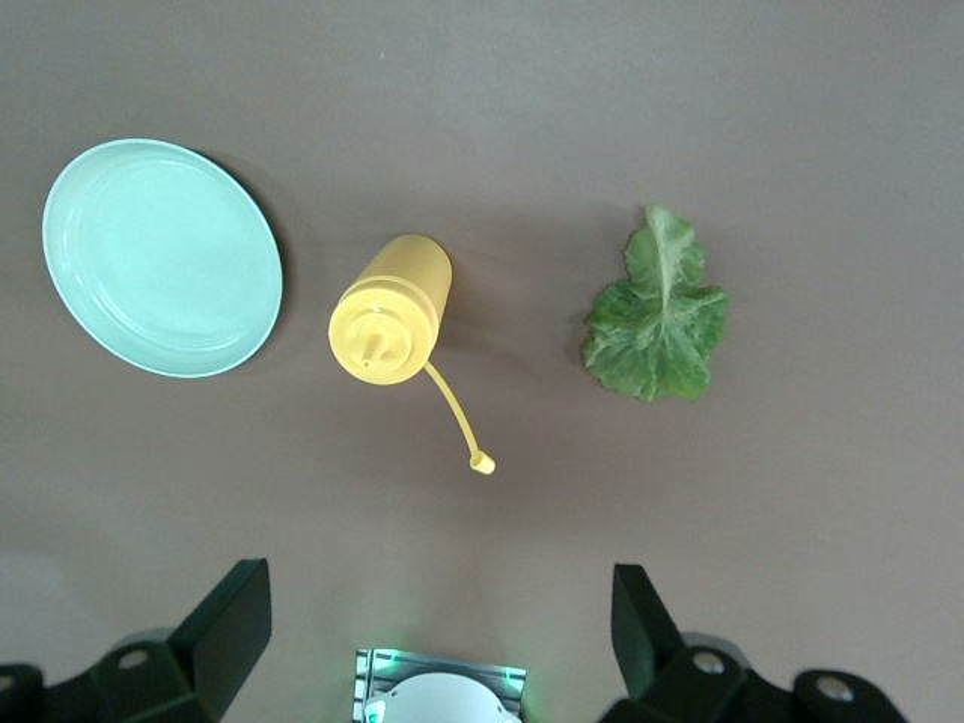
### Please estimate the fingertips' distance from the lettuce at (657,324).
Roughly 36.7 cm.

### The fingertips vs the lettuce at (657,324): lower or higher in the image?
Lower.

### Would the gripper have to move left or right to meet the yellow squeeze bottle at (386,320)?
Left.

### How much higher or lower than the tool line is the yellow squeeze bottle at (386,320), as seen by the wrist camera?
6.5 cm up.

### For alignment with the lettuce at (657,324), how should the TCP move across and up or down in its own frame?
15.6 cm right, 5.5 cm up.

